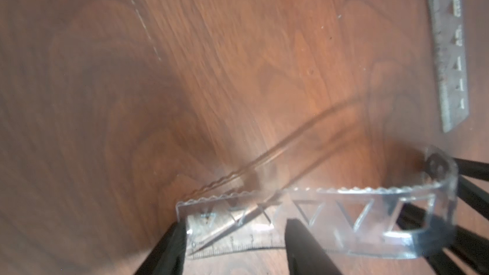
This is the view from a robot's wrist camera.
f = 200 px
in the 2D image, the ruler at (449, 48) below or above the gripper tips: Above.
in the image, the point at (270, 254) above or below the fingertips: Below.
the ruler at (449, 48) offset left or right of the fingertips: Right by 15cm.
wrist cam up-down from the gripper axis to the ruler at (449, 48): Up by 6cm.
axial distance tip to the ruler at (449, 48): 8cm.
